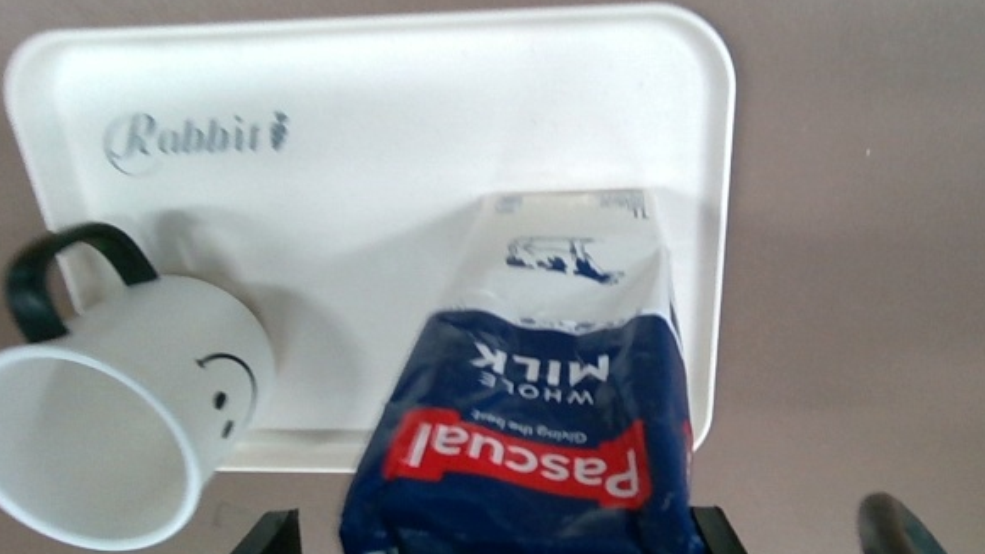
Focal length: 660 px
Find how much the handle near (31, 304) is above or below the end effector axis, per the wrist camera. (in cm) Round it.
According to the wrist camera, the handle near (31, 304) sits relative to the claw's center line at 4 cm up.
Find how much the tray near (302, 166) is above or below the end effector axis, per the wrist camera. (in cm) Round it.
According to the wrist camera, the tray sits relative to the claw's center line at 10 cm up.
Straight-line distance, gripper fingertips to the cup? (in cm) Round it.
The distance separating the cup from the fingertips is 22 cm.
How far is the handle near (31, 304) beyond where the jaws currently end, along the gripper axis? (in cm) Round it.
The approach depth from the fingertips to the handle near (31, 304) is about 10 cm.
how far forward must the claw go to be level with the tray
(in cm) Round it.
For the fingertips to be even with the tray, the arm must advance 14 cm.
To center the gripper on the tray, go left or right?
From the hand's current position, the tray is to the left.
